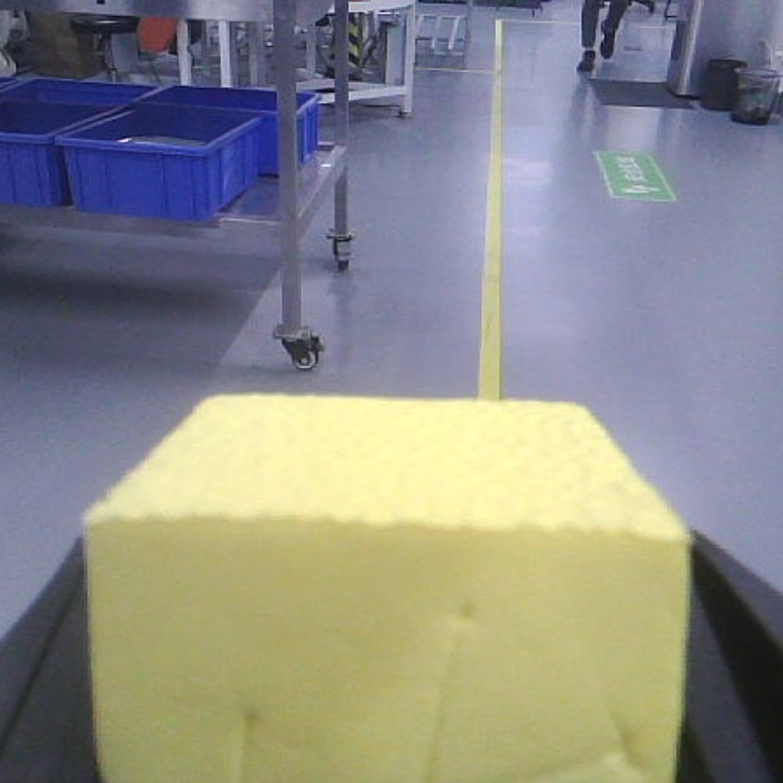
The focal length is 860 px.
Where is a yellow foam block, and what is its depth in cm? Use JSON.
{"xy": [387, 613], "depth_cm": 7.3}
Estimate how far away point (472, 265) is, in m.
2.790
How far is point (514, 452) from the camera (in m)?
0.087
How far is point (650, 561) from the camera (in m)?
0.074
